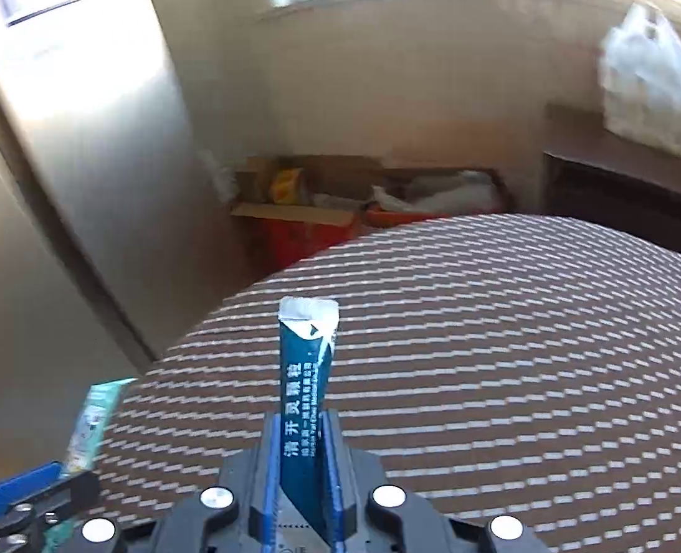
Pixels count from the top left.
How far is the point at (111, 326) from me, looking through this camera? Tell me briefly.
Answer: Around 81.0 cm.
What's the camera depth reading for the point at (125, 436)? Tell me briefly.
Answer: Somewhere near 20.7 cm.
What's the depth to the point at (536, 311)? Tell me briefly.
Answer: About 23.4 cm from the camera.
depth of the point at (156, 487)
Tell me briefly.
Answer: Maybe 17.6 cm.
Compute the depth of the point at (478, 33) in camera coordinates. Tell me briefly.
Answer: About 82.2 cm.
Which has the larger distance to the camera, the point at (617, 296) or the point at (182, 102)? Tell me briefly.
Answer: It would be the point at (182, 102).
